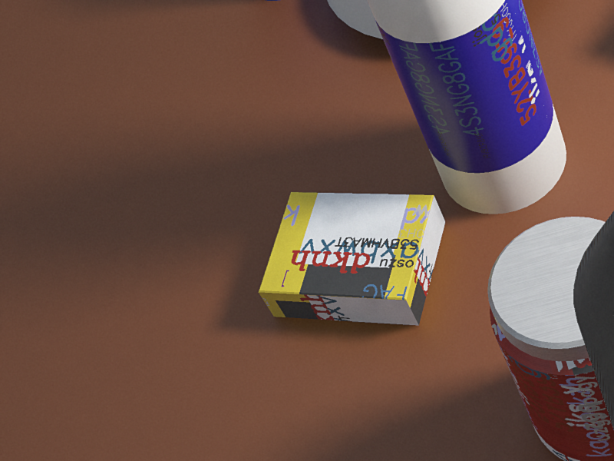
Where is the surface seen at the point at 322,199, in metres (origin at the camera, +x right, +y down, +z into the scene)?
(0.009, -0.019, 0.866)

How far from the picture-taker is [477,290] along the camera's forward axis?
2.711 ft

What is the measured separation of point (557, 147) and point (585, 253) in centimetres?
32.3

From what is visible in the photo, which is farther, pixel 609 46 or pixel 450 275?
pixel 609 46

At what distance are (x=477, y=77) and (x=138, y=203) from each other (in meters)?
0.284

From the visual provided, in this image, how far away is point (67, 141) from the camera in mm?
1011

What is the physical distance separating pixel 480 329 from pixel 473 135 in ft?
0.356

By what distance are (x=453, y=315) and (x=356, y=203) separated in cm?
9.0

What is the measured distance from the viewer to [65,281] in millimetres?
934

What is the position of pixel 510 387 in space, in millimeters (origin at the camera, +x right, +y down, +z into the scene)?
(109, 85, 783)

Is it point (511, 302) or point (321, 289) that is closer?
point (511, 302)

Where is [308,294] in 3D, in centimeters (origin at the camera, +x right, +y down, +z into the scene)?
(0.1, 3.7, 82.8)

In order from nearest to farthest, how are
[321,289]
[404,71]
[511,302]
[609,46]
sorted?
1. [511,302]
2. [404,71]
3. [321,289]
4. [609,46]

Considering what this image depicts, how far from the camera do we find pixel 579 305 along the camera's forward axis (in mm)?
518

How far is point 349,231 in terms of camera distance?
84.4cm

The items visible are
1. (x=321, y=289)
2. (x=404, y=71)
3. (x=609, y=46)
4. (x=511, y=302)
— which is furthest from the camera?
(x=609, y=46)

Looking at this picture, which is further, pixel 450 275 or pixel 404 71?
pixel 450 275

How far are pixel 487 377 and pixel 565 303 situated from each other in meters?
0.143

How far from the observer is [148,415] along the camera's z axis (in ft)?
2.790

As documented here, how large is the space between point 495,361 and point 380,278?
0.080m

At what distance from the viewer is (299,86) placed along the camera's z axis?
968 millimetres

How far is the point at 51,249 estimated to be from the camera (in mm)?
955

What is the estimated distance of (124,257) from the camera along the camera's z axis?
3.050 ft
